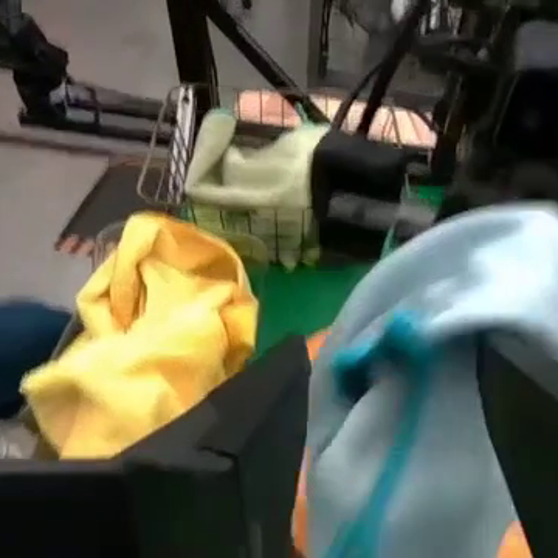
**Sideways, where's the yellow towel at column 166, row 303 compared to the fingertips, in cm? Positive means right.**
-15.9

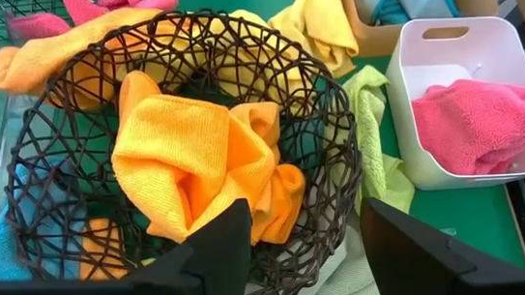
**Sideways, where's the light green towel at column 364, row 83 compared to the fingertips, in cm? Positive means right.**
+8.2

